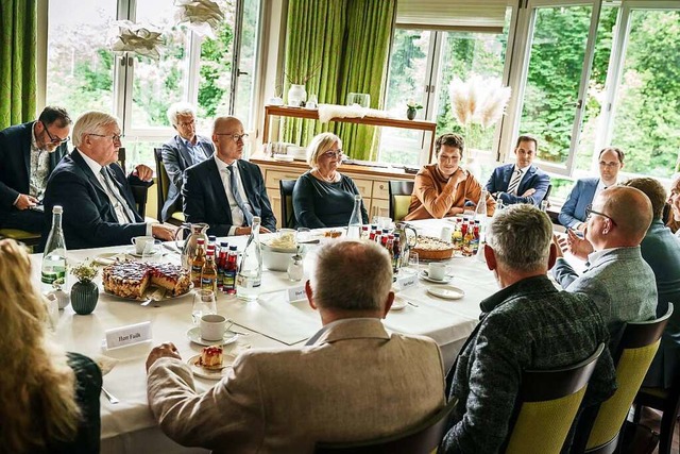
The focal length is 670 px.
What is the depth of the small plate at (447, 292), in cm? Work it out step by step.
Endpoints: (426, 289), (464, 295)
Real size ~ 15.3 cm
Size in pixels = sqrt((464 - 426)**2 + (295 - 289)**2) = 38 px
Distance from the camera = focal length * real size / size in pixels = 670 * 15.3 / 38 = 269.8 cm
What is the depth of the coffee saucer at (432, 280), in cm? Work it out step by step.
Endpoints: (418, 274), (451, 280)
Real size ~ 13.8 cm
Size in pixels = sqrt((451 - 418)**2 + (280 - 274)**2) = 34 px
Distance from the camera = focal length * real size / size in pixels = 670 * 13.8 / 34 = 271.9 cm
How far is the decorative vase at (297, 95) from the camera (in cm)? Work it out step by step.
Endpoints: (296, 84), (296, 107)
Real size ~ 20.8 cm
Size in pixels = 107 - 84 = 23 px
Distance from the camera = focal length * real size / size in pixels = 670 * 20.8 / 23 = 605.9 cm
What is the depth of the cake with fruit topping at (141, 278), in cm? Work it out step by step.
Endpoints: (102, 279), (191, 284)
Real size ~ 29.0 cm
Size in pixels = sqrt((191 - 102)**2 + (284 - 279)**2) = 89 px
Distance from the camera = focal length * real size / size in pixels = 670 * 29.0 / 89 = 218.3 cm
